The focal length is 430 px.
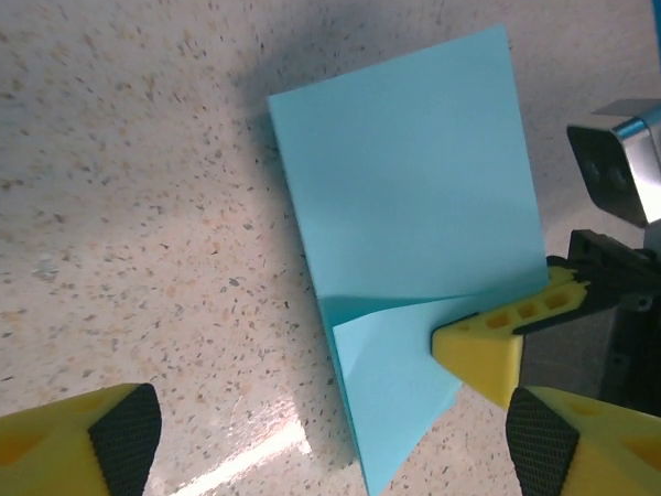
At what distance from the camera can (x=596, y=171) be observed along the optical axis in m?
0.173

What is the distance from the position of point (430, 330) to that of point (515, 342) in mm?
39

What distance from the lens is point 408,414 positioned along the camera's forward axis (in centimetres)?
20.0

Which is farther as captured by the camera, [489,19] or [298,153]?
[489,19]

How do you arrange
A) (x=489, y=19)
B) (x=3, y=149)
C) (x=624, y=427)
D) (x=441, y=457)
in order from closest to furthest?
1. (x=624, y=427)
2. (x=3, y=149)
3. (x=441, y=457)
4. (x=489, y=19)

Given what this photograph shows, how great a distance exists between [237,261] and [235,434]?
78 millimetres

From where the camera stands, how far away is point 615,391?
169mm

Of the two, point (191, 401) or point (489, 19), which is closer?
point (191, 401)

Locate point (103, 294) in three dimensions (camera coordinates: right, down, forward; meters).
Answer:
(-0.088, 0.018, 0.164)

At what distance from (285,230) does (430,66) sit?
0.320 feet

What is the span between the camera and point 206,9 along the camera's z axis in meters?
0.193

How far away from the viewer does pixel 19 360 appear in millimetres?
148

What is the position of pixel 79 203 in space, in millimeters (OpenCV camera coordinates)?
(-95, -17, 161)

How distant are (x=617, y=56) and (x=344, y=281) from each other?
442 mm

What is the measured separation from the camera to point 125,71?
0.564 feet

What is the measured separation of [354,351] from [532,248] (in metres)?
0.087

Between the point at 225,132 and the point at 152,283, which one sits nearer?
the point at 152,283

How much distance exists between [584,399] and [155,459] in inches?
6.32

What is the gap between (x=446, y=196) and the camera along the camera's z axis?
0.175 meters

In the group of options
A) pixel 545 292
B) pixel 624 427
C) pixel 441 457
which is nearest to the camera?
pixel 624 427

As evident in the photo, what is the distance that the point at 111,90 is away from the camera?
16.9 centimetres

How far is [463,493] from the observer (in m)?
0.277

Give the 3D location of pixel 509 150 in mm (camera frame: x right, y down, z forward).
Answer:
(72, -39, 173)
